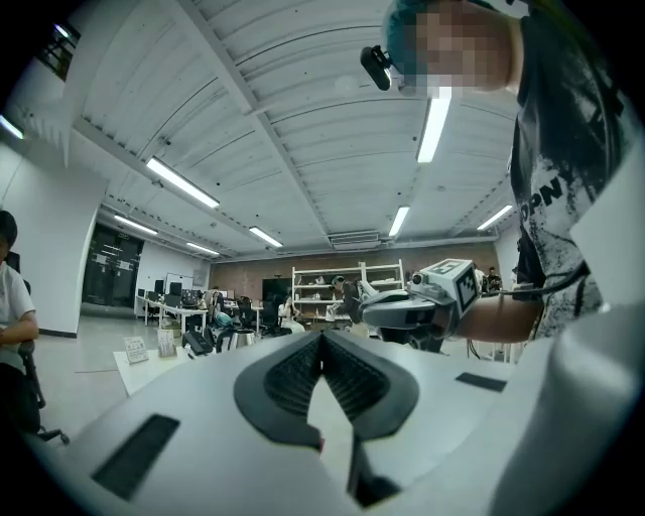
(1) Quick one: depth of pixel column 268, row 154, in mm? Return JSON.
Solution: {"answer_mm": 1750}
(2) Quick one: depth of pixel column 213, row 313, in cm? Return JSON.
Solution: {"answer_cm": 306.9}
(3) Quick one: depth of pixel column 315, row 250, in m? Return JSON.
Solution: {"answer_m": 4.761}
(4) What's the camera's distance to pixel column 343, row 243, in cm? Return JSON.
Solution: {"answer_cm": 415.0}
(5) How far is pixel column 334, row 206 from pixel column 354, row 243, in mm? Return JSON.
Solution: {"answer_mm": 1524}
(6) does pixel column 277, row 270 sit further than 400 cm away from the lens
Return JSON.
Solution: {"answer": true}
